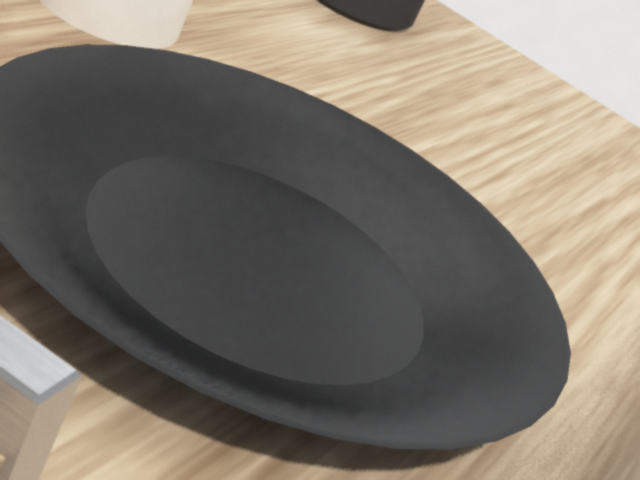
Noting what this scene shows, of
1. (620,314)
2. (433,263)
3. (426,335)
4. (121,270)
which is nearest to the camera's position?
(121,270)

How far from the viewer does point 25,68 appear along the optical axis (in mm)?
421

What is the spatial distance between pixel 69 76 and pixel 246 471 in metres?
0.182

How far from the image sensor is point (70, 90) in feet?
1.428

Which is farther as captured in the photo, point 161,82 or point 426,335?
point 161,82

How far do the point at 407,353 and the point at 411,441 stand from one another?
0.079 m

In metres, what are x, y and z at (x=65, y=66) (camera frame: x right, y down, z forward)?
(-0.095, -0.065, 0.440)

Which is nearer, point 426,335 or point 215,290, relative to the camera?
point 215,290

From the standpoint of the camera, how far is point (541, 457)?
1.307ft

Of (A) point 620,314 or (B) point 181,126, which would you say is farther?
(A) point 620,314

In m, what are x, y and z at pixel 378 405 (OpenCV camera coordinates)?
(0.018, 0.052, 0.367)

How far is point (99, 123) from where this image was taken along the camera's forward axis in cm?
43.9

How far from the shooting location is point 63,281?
13.21 inches

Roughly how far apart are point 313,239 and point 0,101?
0.126 meters

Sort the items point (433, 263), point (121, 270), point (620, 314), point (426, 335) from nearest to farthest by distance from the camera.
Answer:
point (121, 270)
point (426, 335)
point (433, 263)
point (620, 314)

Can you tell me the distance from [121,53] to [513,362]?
19.5cm

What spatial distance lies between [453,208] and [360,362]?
0.115 metres

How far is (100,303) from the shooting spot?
0.343 metres

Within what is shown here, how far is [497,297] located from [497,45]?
0.366 m

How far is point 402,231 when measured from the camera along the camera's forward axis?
474 mm

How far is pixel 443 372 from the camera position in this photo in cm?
40.1

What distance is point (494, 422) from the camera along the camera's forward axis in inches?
14.24

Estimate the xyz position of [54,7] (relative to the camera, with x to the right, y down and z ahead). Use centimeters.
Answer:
(-11.9, -10.4, 52.6)
